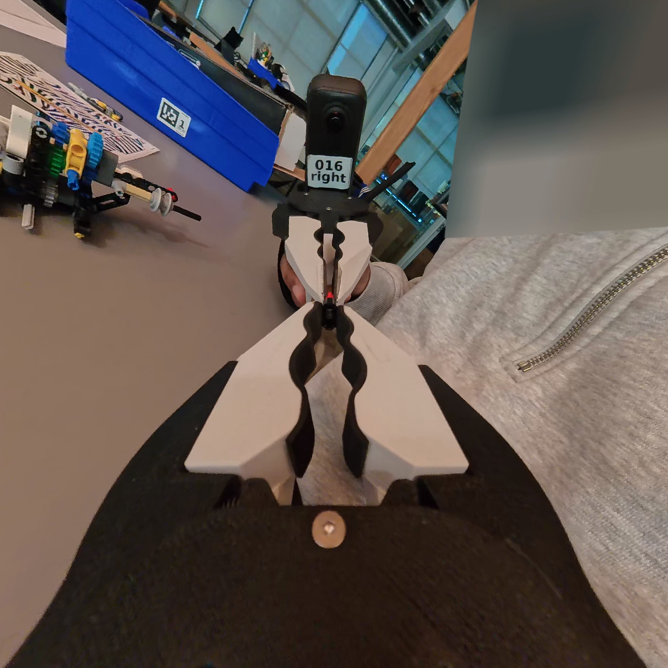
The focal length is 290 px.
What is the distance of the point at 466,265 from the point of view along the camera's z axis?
26.4cm

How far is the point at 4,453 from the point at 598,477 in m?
0.243

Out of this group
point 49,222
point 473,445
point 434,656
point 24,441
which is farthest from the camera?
point 49,222

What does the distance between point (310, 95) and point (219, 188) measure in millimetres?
269

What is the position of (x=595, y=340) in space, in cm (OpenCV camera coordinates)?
(15.0, 0.3, 16.4)

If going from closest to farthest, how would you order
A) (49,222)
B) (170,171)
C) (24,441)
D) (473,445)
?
(473,445) < (24,441) < (49,222) < (170,171)

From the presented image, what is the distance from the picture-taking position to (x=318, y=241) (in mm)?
197

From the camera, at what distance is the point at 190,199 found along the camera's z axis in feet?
1.122

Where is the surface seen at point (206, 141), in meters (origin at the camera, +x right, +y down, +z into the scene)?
(-0.197, -0.297, 0.440)

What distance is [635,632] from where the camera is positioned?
0.100 m

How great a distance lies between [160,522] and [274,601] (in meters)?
0.027

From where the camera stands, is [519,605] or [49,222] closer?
[519,605]

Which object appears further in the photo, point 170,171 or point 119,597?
point 170,171

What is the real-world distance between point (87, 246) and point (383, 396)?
0.231m

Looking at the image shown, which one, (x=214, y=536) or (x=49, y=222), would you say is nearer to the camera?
(x=214, y=536)

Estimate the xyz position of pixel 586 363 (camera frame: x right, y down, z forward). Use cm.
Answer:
(14.3, 1.7, 16.1)

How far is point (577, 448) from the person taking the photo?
5.55 inches

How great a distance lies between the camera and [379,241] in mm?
4314

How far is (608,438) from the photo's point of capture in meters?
0.133

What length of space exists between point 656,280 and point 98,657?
9.55 inches

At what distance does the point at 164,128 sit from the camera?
0.428m

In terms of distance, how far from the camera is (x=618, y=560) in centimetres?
11.2

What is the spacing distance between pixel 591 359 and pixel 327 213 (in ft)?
0.670
